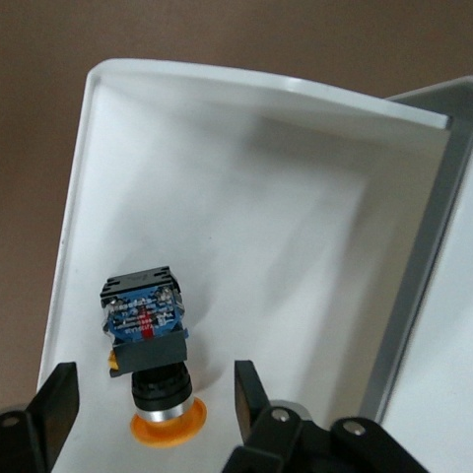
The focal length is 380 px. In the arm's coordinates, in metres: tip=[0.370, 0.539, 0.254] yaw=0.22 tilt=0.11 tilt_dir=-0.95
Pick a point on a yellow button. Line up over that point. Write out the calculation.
Yellow button: at (149, 350)
Where the gripper would land: (155, 359)
Gap right in the picture ≈ -0.003 m
Gap up in the picture ≈ 0.005 m
Picture right, in the arm's axes = (cos(yaw), sin(yaw)) = (cos(0.22), sin(0.22)) = (0.976, 0.218)
Picture up, in the arm's axes = (-sin(yaw), cos(yaw)) = (-0.218, 0.976)
Move = gap right × picture right + gap up × picture up = -0.003 × (0.976, 0.218) + 0.005 × (-0.218, 0.976) = (-0.004, 0.004) m
Goal = tip + move = (0.370, 0.539) + (-0.004, 0.004) = (0.366, 0.543) m
Distance to move = √((-0.004)² + 0.004²) = 0.006 m
Lined up to begin with (within 0.02 m)? 0.006 < 0.02, so yes
